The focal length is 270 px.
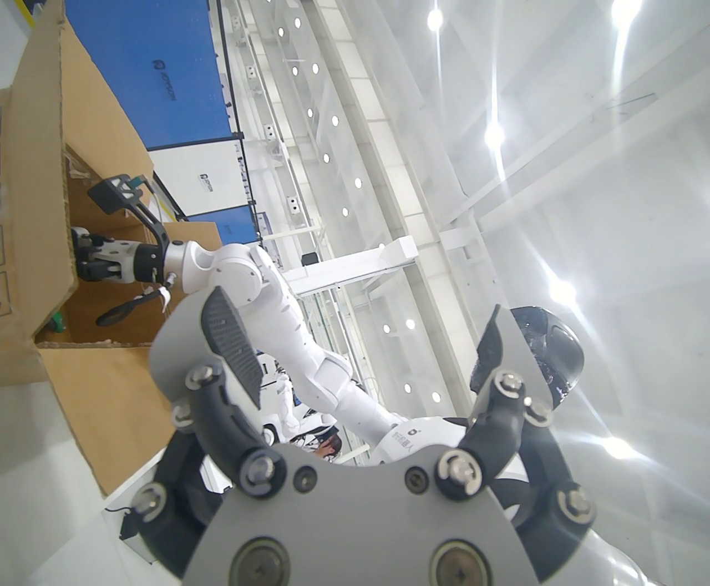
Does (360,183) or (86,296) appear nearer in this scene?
(86,296)

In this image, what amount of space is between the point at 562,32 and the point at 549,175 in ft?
6.061

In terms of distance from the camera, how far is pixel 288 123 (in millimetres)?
6787

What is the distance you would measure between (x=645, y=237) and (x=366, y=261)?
4.666 m

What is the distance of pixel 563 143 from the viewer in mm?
3554

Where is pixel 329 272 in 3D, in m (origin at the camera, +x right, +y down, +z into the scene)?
(-0.763, -0.464, 6.155)

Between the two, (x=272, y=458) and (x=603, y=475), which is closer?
(x=272, y=458)

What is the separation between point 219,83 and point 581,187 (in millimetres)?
4530

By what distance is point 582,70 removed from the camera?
3.072 metres

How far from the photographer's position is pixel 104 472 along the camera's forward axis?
0.180m

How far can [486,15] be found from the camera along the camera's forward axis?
368.1 centimetres

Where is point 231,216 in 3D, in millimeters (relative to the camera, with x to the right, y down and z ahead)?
(-2053, -1197, 4073)

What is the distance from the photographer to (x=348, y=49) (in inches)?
221.16

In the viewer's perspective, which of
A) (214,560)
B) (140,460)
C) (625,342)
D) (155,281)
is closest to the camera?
(214,560)

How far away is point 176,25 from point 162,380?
2744 mm

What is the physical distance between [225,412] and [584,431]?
610.1 cm

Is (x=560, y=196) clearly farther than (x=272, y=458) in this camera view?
Yes

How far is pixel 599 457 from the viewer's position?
4074 millimetres

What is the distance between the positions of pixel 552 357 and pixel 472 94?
17.365 feet

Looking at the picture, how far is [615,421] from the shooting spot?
154.38 inches

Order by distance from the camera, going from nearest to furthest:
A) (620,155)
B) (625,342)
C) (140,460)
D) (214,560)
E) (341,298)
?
(214,560) → (140,460) → (620,155) → (625,342) → (341,298)

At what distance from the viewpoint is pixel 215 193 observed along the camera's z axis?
11.511 feet

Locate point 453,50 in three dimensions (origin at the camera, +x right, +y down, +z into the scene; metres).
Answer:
(1.524, -4.091, 4.241)
